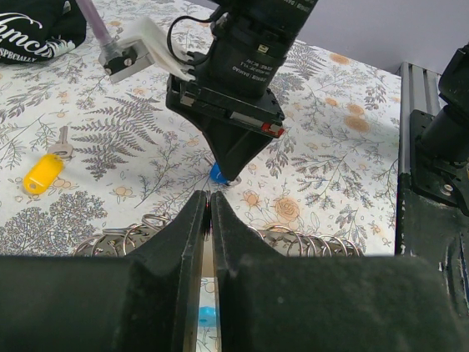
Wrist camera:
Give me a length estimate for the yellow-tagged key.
0.045 m
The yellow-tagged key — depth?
0.306 m
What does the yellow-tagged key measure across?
0.022 m
